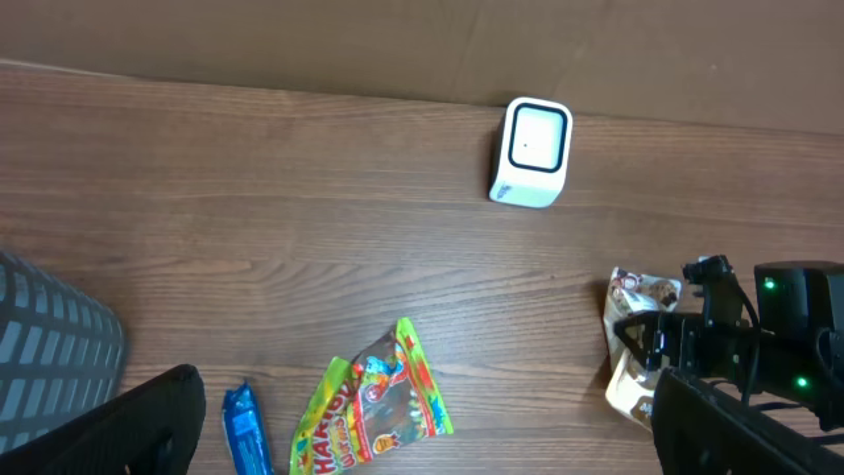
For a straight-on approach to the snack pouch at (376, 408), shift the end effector 0.051m left and 0.282m down.
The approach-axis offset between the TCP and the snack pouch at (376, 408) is 0.251m.
